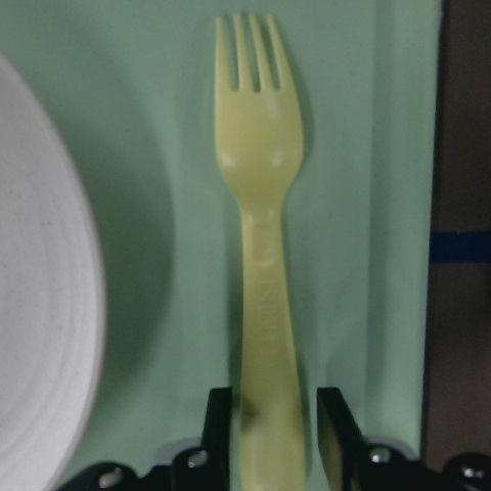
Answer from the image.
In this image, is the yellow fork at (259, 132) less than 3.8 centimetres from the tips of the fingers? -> no
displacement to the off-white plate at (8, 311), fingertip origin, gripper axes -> It needs 8.8 centimetres to the left, 3.7 centimetres up and 0.0 centimetres back.
